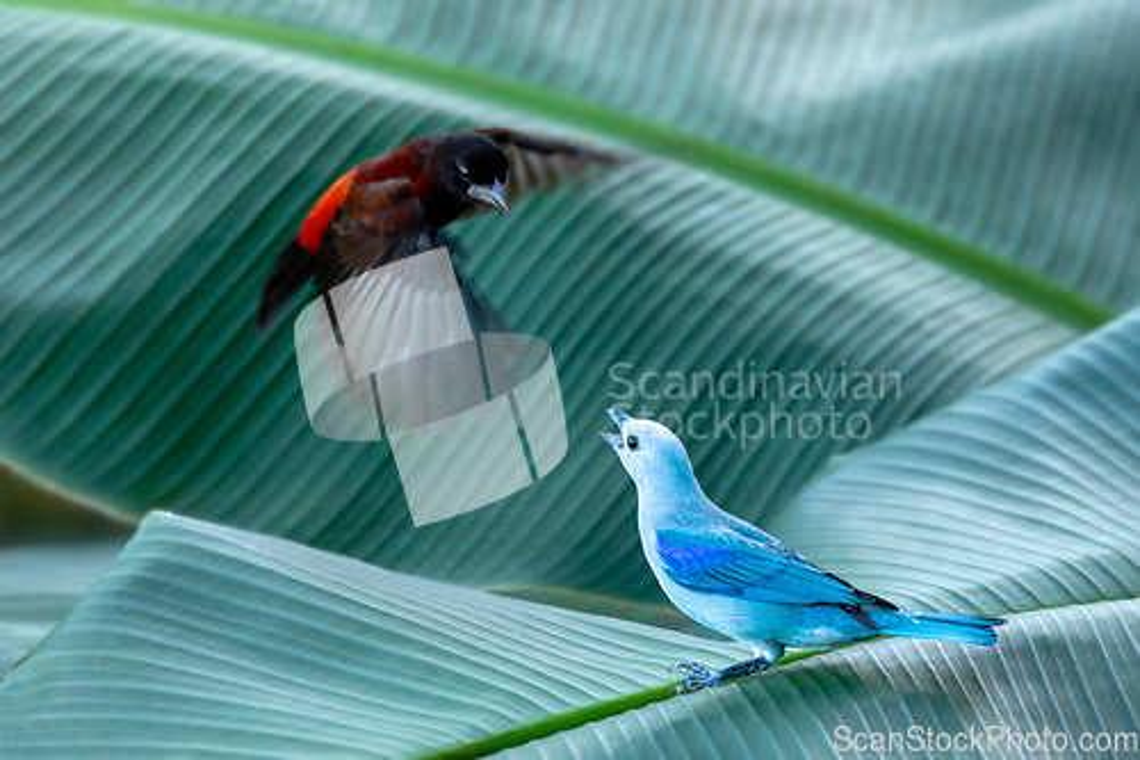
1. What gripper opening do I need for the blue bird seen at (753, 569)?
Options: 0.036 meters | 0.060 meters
0.060 meters
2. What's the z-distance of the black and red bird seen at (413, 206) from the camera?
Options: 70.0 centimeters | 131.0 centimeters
70.0 centimeters
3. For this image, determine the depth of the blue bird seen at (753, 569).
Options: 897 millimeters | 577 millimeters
577 millimeters
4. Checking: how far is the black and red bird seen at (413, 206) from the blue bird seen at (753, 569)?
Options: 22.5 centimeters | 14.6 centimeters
22.5 centimeters
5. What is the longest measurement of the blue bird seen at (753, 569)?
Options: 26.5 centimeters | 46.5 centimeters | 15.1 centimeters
15.1 centimeters
